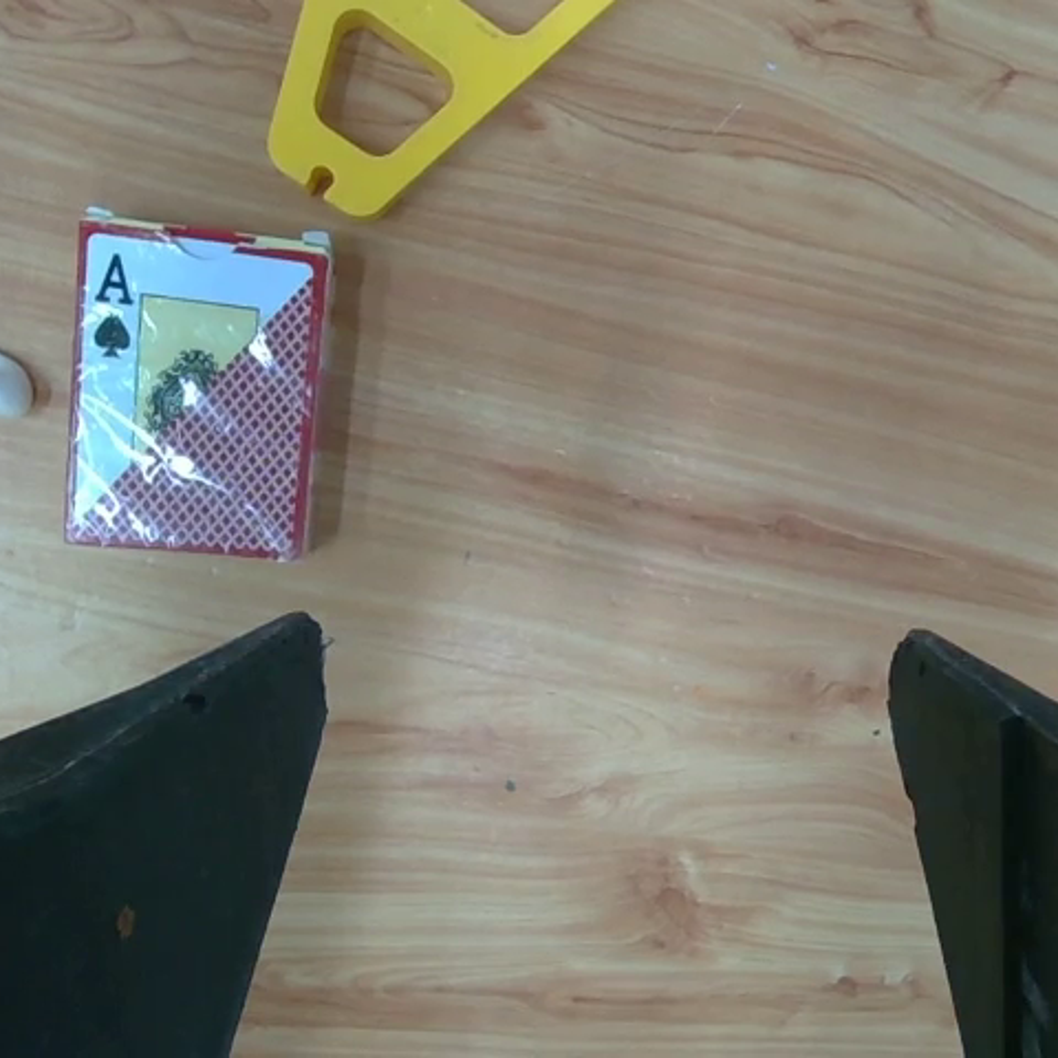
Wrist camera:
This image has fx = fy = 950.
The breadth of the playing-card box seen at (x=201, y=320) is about 6.5 centimetres.
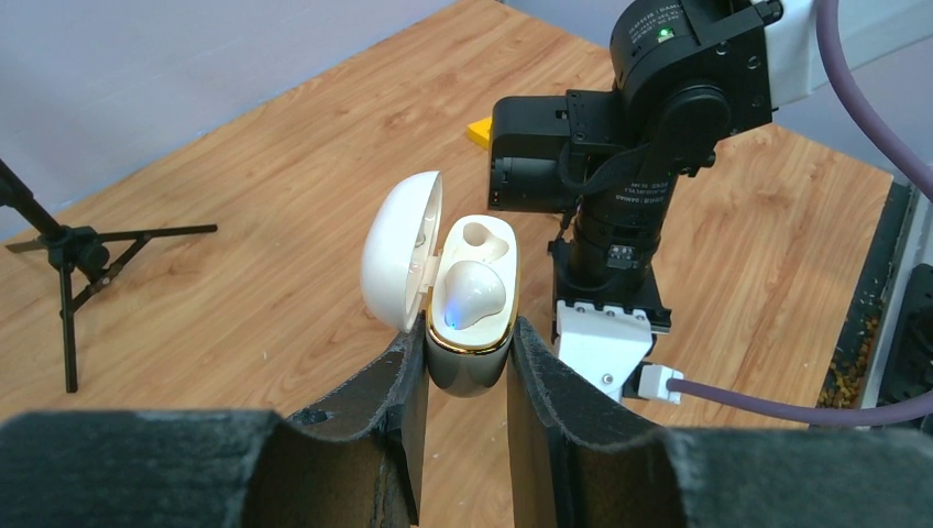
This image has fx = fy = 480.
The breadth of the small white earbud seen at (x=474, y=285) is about 1.4 centimetres.
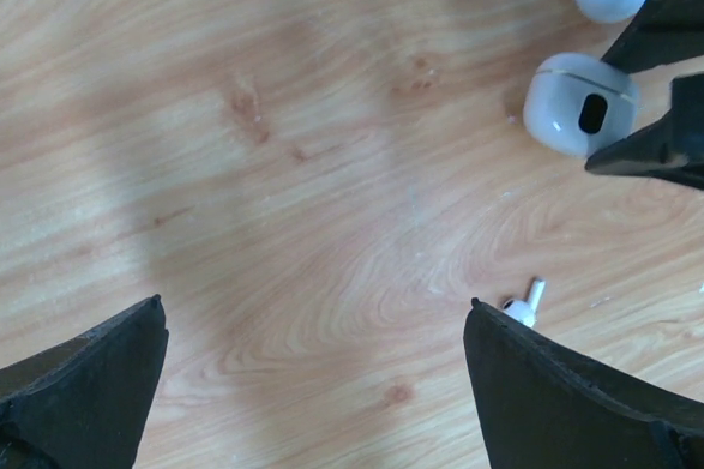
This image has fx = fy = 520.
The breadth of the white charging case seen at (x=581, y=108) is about 5.2 centimetres.
